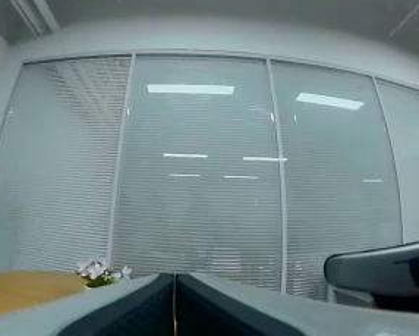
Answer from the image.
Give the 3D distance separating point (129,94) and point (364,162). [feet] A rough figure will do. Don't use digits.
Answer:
Six feet.
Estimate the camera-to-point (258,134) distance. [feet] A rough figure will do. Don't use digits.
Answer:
Five feet.
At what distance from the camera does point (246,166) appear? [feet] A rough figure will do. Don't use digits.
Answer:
Five feet.
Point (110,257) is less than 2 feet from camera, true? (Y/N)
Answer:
N.
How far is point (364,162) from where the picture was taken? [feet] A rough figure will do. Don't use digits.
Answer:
Five feet.
